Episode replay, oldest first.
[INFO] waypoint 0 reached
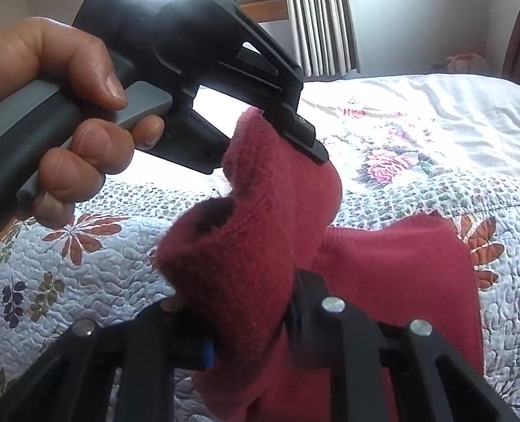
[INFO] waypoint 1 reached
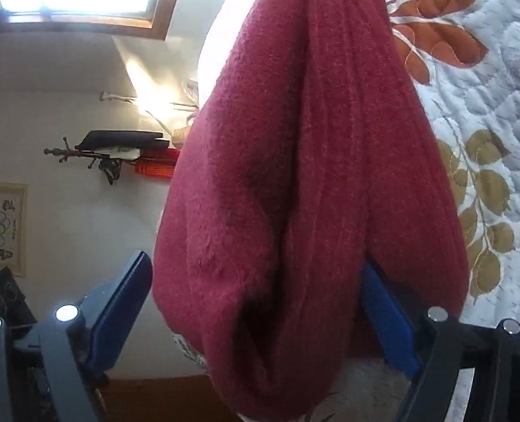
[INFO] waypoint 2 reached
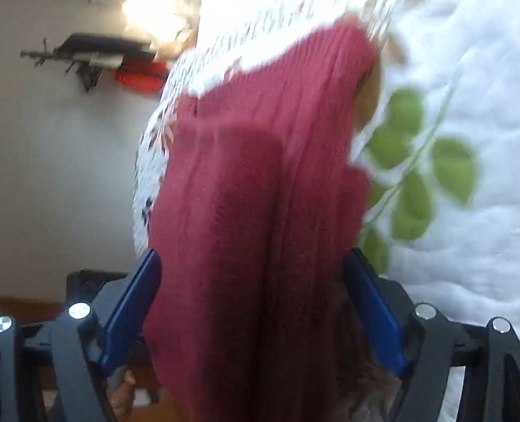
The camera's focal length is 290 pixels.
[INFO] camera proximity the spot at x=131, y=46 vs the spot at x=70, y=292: spot at x=70, y=292
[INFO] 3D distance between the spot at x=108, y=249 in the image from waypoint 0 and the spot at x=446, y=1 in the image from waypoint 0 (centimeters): 198
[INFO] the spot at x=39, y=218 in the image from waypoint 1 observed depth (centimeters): 212
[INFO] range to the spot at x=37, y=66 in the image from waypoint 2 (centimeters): 178
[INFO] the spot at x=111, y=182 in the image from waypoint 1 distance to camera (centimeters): 251
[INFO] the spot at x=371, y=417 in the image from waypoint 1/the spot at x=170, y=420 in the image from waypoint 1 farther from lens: spot at x=170, y=420 in the image from waypoint 1
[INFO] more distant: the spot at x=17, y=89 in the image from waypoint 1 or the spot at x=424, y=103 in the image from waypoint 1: spot at x=17, y=89 in the image from waypoint 1
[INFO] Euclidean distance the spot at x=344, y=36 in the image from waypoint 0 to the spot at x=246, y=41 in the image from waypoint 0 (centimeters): 160
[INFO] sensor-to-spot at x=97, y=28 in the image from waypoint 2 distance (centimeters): 202
